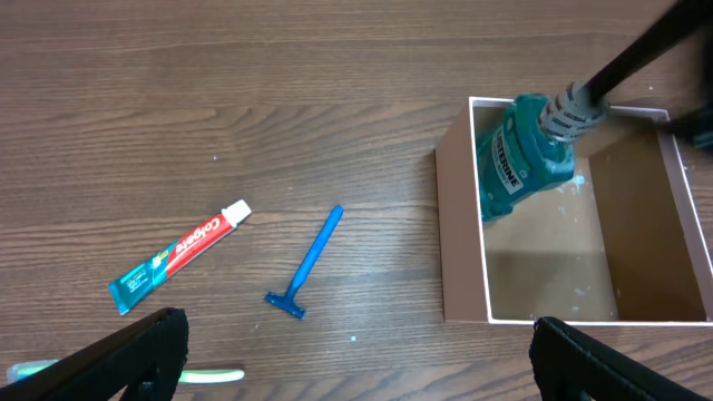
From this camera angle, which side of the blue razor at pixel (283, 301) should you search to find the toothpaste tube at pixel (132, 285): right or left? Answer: left
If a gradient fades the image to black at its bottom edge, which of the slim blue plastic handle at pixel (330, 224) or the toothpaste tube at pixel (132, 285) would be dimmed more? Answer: the toothpaste tube
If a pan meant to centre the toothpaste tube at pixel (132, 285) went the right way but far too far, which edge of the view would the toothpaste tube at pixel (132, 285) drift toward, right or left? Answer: right
